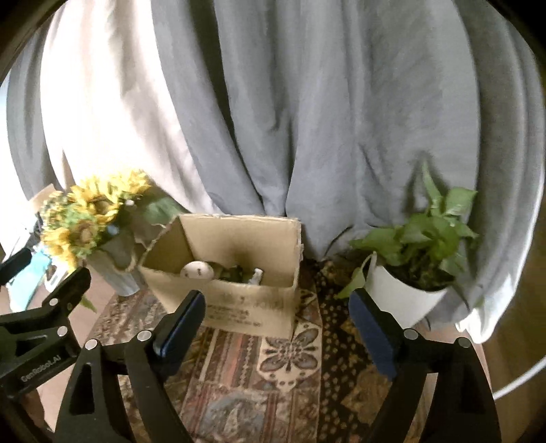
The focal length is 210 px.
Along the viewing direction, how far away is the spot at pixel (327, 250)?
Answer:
It's 42.9 centimetres away.
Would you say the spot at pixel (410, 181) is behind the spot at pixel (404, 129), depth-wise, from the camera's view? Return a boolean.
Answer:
true
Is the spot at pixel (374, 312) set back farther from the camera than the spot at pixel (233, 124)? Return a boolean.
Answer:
false
